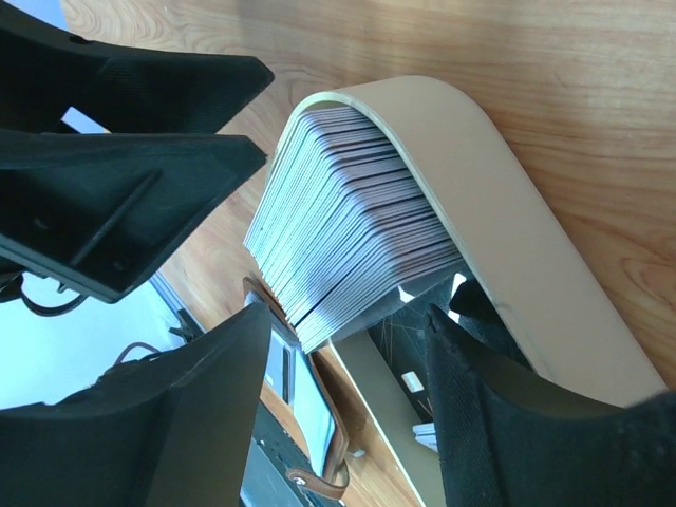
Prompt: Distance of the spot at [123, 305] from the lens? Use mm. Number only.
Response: 871

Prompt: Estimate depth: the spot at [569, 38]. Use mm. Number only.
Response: 112

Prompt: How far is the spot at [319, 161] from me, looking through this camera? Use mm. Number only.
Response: 118

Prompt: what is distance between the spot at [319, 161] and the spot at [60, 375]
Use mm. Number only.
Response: 921

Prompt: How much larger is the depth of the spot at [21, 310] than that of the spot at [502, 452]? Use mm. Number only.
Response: 697

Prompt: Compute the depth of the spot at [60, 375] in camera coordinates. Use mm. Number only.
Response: 852

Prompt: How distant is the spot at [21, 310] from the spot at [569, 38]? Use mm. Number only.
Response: 880

